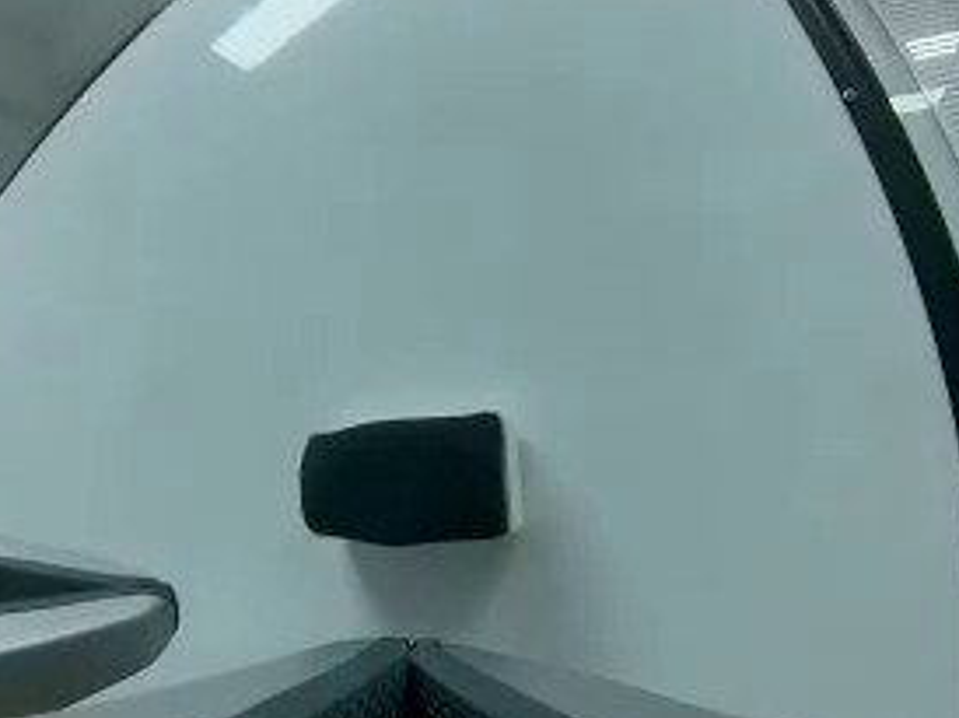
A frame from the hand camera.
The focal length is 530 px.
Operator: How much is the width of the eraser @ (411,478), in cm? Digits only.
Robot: 5.3
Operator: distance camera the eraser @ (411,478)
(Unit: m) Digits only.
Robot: 0.218
